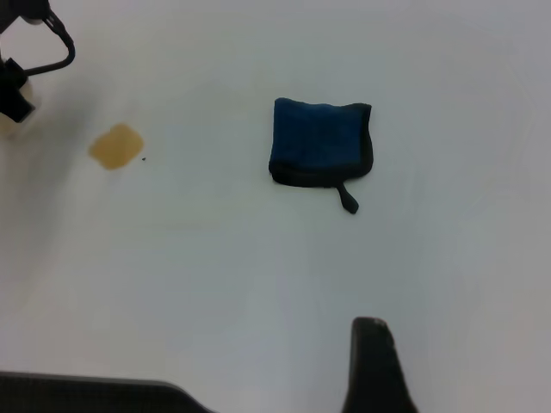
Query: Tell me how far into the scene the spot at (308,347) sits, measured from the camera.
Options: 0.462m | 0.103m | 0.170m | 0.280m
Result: 0.462m
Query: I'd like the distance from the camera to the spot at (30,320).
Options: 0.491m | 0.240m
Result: 0.491m
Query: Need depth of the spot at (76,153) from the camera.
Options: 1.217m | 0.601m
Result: 0.601m
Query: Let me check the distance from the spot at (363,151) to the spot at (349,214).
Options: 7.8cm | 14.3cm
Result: 7.8cm
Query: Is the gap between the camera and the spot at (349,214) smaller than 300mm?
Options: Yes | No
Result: No
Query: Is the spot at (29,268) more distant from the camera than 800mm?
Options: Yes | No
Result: No
